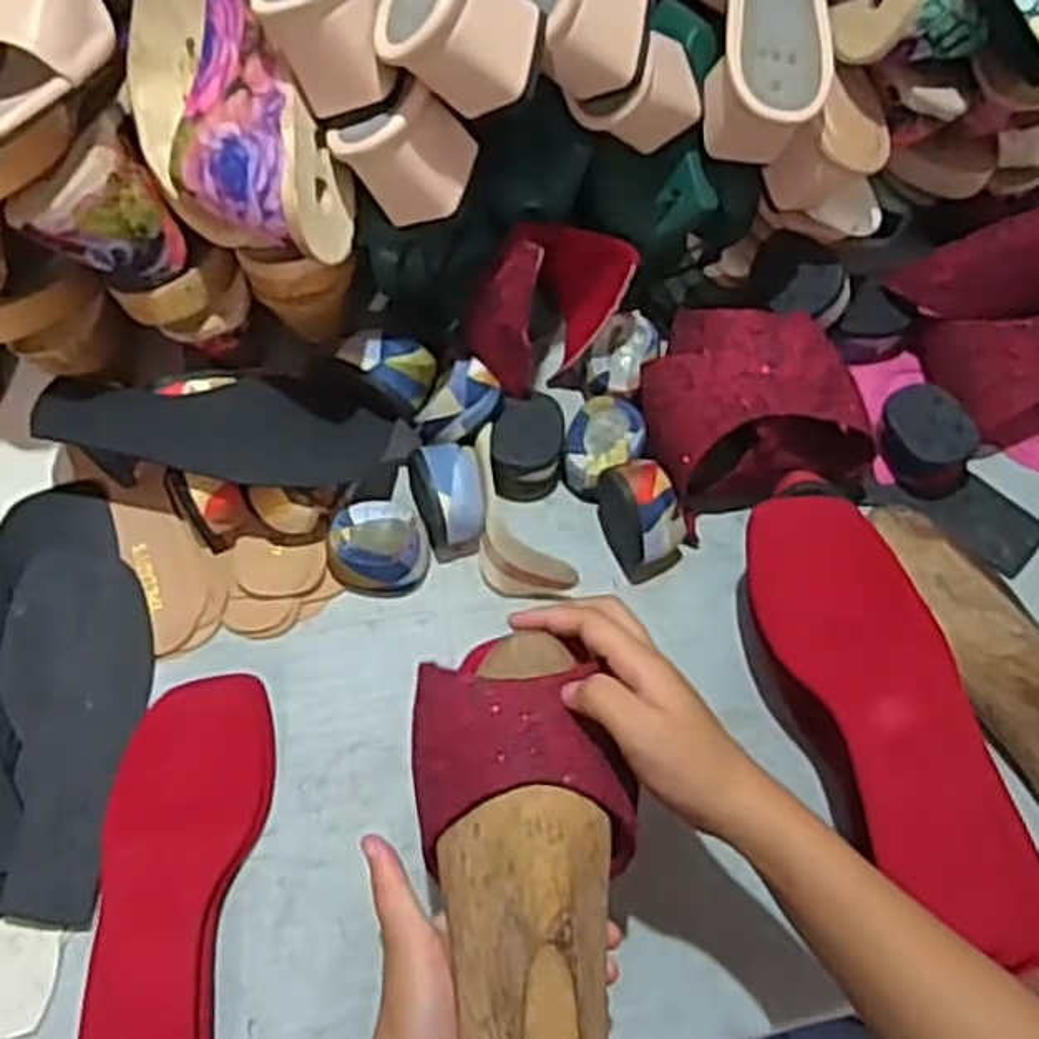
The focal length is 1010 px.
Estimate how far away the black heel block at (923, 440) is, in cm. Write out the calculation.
Edge pixels: (928, 383), (928, 499)
Physical size: about 7.4 cm
Apparent size = 499 - 383 = 116 px
Depth = focal length * physical size / apparent size = 1010 * 7.4 / 116 = 64.4 cm
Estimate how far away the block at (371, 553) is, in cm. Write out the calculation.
Edge pixels: (326, 549), (430, 549)
Physical size: about 6.3 cm
Apparent size = 430 - 326 = 104 px
Depth = focal length * physical size / apparent size = 1010 * 6.3 / 104 = 61.2 cm
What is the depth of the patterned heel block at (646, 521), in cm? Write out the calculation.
Edge pixels: (618, 465), (661, 573)
Physical size: about 7.1 cm
Apparent size = sqrt((661 - 618)^2 + (573 - 465)^2) = 116 px
Depth = focal length * physical size / apparent size = 1010 * 7.1 / 116 = 61.8 cm
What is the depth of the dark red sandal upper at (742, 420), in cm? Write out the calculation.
Edge pixels: (644, 417), (869, 417)
Physical size: about 14.1 cm
Apparent size = 869 - 644 = 225 px
Depth = focal length * physical size / apparent size = 1010 * 14.1 / 225 = 63.3 cm
